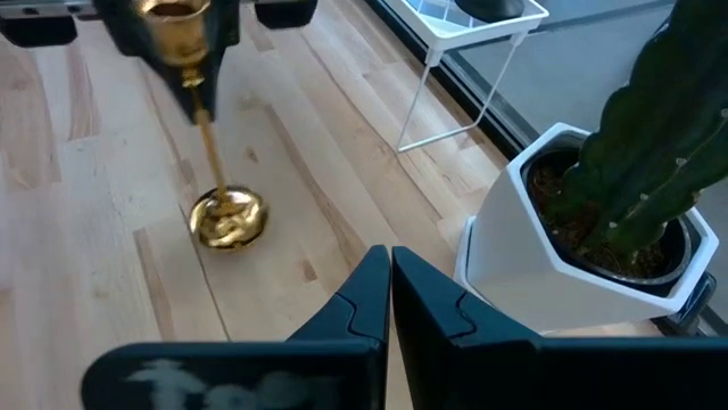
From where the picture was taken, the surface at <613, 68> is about 86.7 in away.
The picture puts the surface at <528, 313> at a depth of 11.1 in.
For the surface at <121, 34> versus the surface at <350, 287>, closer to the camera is the surface at <350, 287>.
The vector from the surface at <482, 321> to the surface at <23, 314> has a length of 14.2 in.
